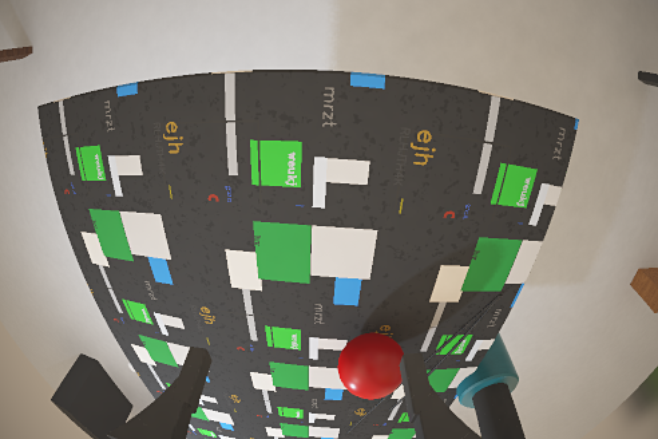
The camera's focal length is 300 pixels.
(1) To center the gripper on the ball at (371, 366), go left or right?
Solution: Looks like right.
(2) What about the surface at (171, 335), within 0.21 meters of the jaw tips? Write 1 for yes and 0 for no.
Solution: 0
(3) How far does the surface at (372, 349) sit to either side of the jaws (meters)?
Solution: Looks like 0.048 meters right.
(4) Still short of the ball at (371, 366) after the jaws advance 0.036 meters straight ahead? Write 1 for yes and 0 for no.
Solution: 1
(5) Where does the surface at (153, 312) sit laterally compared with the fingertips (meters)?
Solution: 0.199 meters left or so.
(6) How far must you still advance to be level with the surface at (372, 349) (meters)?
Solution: 0.092 meters from the fingertips.
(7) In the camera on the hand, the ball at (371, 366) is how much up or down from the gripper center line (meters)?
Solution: 0.126 meters down in the tool frame.
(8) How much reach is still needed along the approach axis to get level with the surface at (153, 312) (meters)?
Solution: Approx. 0.143 meters.
